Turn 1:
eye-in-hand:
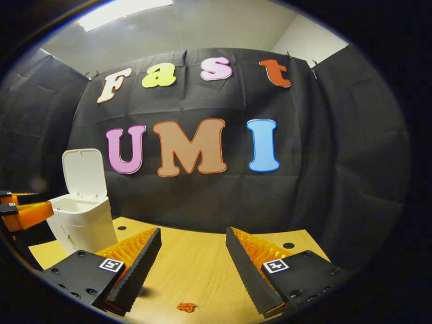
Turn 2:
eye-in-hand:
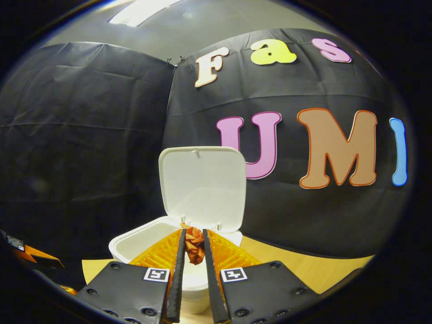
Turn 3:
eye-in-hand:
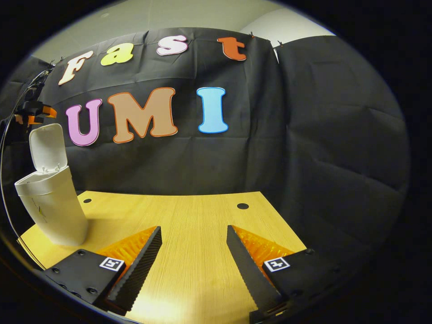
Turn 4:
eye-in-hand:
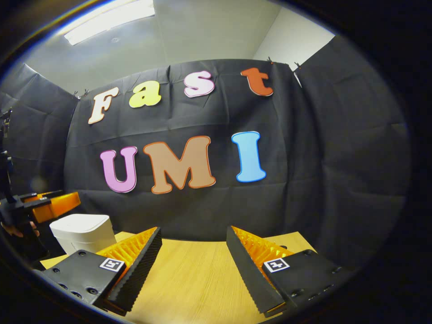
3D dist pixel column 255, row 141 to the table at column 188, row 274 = 28.9 in.
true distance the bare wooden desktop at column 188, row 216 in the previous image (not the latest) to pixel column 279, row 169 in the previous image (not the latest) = 24.5 in.
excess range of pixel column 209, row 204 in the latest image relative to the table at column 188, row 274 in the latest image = 12.8 in.
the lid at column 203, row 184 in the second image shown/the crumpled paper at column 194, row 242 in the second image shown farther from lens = The lid.
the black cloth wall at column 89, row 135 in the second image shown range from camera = 22.6 in.
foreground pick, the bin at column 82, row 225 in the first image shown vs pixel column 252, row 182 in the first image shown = The bin at column 82, row 225 in the first image shown.
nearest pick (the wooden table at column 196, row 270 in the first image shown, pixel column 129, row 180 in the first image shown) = The wooden table at column 196, row 270 in the first image shown.
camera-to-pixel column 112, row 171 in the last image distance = 28.1 in.
